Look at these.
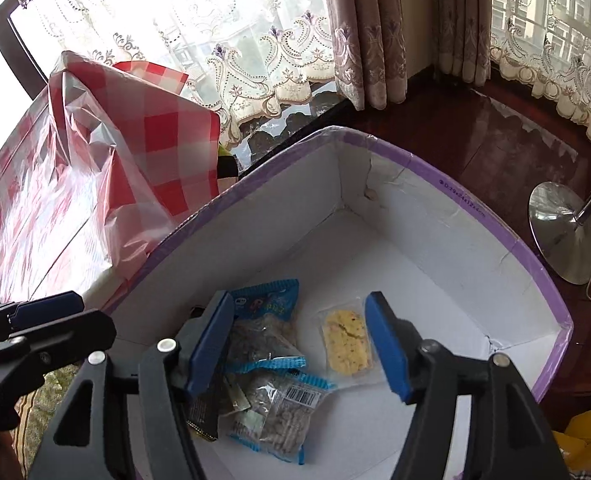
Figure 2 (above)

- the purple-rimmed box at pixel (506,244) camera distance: 0.13m
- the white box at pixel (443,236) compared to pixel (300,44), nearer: the white box at pixel (443,236)
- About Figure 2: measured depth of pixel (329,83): 1.02m
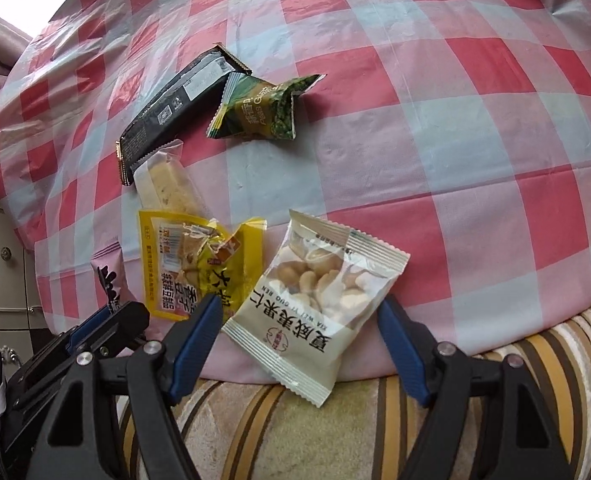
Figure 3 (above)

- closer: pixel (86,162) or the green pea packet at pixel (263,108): the green pea packet at pixel (263,108)
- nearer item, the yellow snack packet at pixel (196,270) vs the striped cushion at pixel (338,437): the striped cushion
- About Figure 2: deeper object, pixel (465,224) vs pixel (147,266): pixel (147,266)
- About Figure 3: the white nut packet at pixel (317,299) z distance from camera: 0.11m
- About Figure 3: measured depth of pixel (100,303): 0.19m
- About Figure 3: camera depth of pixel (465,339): 0.10m
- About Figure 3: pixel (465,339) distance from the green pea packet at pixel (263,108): 0.16m
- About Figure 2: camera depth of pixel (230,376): 0.22m
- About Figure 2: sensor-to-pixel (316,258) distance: 0.27m
